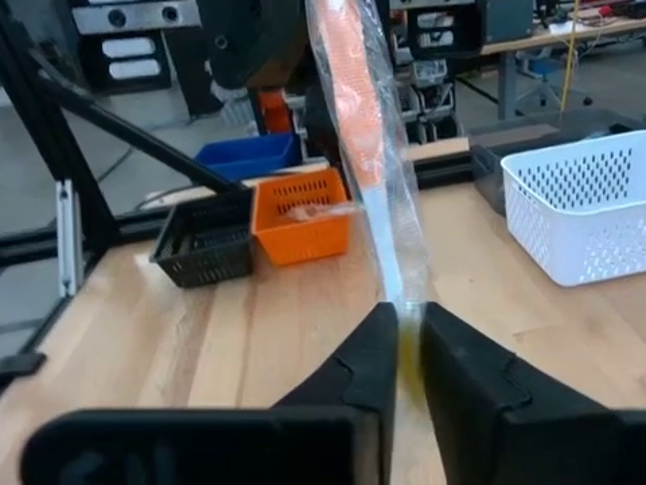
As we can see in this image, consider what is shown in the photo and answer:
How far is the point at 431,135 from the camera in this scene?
7.241 feet

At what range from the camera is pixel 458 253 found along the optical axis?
473 mm

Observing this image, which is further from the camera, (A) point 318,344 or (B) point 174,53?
(A) point 318,344

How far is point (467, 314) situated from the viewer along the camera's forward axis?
1.278ft

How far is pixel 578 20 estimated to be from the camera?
1.964m

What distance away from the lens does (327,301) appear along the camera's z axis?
449 millimetres

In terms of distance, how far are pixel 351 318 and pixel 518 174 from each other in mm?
249

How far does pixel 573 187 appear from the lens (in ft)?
1.566

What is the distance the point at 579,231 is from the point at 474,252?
0.428 ft

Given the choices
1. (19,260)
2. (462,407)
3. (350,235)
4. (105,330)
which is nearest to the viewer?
(462,407)

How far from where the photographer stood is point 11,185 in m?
3.523

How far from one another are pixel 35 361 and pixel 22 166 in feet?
13.645

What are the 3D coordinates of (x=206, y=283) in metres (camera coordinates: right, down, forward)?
(-0.133, 0.047, 0.515)

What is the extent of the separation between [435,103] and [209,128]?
2177 millimetres

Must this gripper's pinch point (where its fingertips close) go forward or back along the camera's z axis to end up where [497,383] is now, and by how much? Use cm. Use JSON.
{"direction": "back", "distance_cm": 4.6}

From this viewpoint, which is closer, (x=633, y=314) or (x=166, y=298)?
(x=633, y=314)

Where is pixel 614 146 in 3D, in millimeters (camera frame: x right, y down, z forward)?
(329, -109, 459)

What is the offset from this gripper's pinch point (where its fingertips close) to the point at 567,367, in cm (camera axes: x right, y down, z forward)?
(16.8, 7.7, 21.0)

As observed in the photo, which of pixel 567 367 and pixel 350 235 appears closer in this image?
pixel 567 367

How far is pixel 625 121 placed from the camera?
20.46 inches

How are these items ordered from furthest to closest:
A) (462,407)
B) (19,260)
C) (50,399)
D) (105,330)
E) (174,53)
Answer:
1. (19,260)
2. (105,330)
3. (50,399)
4. (174,53)
5. (462,407)

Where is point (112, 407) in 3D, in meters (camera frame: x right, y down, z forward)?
(-0.187, 0.147, 0.402)

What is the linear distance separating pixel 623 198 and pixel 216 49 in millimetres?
508

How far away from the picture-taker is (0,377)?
1.448ft

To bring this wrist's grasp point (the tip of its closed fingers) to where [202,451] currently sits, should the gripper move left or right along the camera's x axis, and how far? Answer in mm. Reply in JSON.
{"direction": "left", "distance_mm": 30}

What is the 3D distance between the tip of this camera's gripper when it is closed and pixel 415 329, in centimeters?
0.5

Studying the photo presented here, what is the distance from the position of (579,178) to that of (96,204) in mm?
623
